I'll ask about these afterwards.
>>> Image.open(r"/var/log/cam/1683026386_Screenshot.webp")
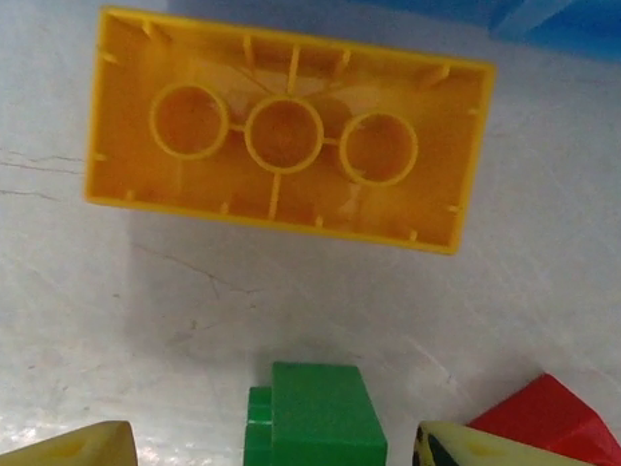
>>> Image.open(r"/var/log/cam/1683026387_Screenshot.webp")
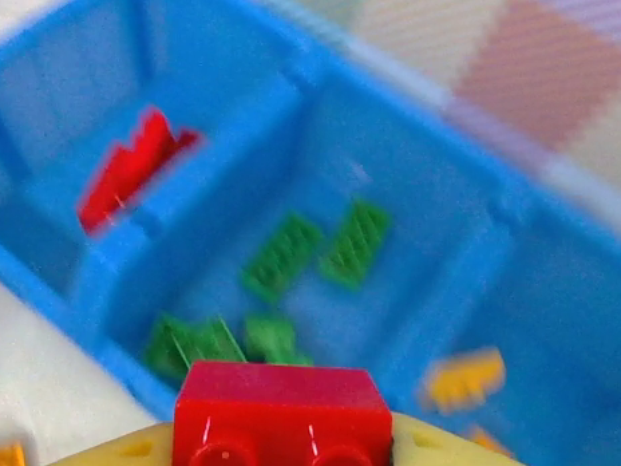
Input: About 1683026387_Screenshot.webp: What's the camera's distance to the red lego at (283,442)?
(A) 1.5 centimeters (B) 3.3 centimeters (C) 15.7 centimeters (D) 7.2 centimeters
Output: D
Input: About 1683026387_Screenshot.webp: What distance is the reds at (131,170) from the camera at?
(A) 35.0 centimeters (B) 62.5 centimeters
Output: A
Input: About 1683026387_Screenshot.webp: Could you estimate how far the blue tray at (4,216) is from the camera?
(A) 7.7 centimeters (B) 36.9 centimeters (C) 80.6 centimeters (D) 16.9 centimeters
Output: B
